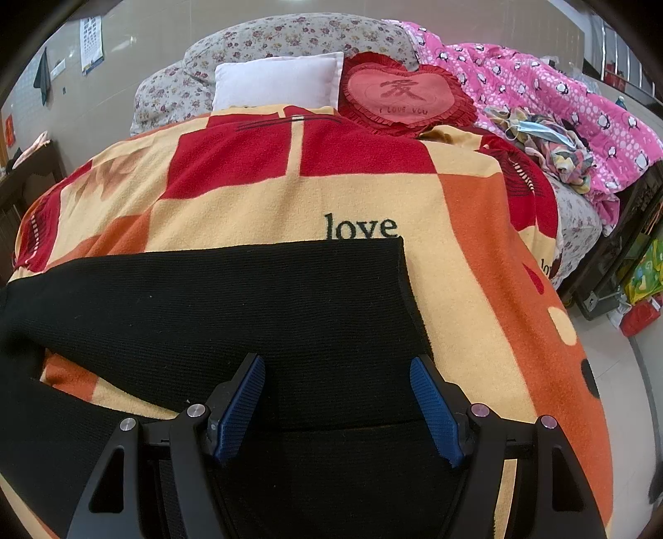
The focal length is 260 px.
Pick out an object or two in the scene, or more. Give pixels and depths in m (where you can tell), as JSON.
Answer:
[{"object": "red heart cushion", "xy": [404, 97], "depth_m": 0.537}, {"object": "pink quilt", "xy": [559, 103]}, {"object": "white pillow", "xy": [277, 83], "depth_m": 0.523}, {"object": "floral quilt", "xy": [289, 37]}]

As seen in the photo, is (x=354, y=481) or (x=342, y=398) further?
(x=342, y=398)

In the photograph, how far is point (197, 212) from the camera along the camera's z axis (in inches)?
7.05

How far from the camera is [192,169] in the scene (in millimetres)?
192

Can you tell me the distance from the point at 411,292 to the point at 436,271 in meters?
0.035

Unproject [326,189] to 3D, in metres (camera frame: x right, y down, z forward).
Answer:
(-0.005, -0.084, 0.192)

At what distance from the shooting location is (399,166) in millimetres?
204

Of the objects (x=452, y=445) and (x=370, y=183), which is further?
(x=370, y=183)

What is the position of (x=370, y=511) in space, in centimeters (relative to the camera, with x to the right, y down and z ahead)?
(1.6, 9.1, 7.8)

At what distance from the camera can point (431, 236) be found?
180 millimetres

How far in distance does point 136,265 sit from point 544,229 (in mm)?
528

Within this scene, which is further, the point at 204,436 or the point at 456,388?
the point at 456,388

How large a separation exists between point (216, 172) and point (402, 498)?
262 millimetres

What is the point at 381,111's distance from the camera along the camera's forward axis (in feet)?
1.879

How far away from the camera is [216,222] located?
0.174m

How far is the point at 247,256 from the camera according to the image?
15.2 cm

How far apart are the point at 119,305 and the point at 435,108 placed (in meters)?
0.788

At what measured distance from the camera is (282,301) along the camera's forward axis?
0.440ft
